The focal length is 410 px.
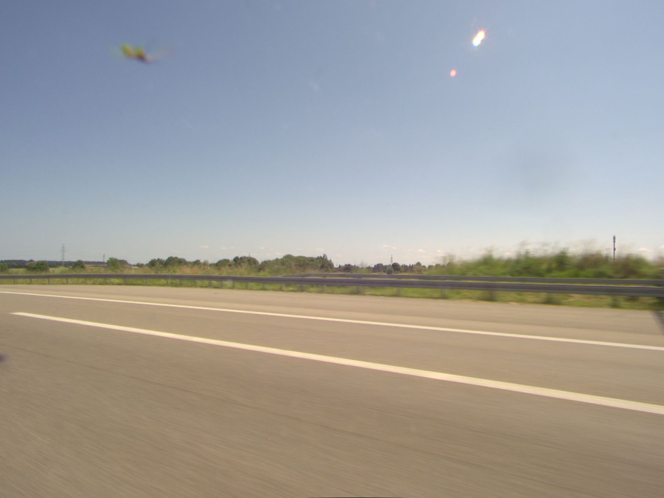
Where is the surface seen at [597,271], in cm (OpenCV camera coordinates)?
(1065, 87, 1575)

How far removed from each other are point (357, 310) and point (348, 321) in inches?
93.9

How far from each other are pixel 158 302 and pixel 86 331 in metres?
6.21

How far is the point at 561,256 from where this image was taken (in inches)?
666

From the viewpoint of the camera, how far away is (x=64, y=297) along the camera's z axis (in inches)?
703

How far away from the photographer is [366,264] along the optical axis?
25900mm

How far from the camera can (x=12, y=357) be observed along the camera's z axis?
6679mm

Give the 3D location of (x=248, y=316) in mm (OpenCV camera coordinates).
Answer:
(-2297, 1788, 11455)

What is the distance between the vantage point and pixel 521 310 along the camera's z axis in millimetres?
12454

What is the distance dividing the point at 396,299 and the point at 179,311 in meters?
7.95

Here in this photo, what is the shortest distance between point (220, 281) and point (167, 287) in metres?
3.21

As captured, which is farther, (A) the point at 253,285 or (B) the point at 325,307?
(A) the point at 253,285

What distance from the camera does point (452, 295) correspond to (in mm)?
16307

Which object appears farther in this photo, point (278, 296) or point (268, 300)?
point (278, 296)

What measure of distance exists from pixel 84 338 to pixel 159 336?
144cm

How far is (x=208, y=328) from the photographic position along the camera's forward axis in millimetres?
9327

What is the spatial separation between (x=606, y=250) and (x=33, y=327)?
19577 mm

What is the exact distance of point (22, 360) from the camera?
6.50 metres

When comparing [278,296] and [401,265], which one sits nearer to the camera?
[278,296]

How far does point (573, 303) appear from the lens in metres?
13.9

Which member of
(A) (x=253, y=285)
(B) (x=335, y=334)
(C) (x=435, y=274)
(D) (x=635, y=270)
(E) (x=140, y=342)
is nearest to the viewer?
(E) (x=140, y=342)

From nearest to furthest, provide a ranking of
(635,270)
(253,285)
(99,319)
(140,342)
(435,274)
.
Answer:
(140,342)
(99,319)
(635,270)
(435,274)
(253,285)

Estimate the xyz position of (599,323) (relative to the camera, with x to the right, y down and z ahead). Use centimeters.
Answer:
(664, 177, 973)
